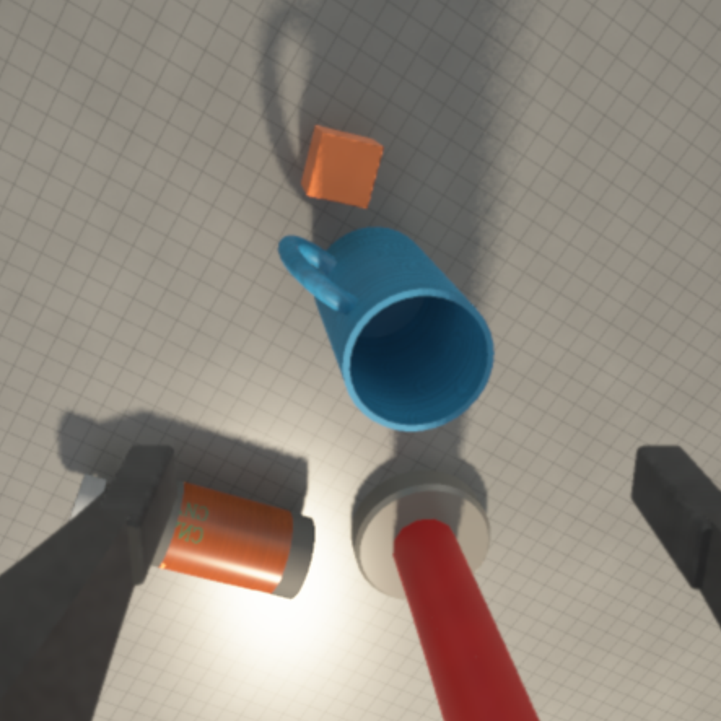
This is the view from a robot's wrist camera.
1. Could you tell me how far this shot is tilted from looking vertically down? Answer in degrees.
25
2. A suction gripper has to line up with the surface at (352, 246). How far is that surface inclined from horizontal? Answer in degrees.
90
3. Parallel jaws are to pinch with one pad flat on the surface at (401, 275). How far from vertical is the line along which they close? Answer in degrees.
90
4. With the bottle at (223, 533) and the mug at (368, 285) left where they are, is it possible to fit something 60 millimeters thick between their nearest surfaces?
yes
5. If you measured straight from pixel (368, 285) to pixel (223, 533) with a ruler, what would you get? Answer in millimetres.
182
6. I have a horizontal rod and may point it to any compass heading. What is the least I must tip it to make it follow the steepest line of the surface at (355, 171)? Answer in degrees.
0
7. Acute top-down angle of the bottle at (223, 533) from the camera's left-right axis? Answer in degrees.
23
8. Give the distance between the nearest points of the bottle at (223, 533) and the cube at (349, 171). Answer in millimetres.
188
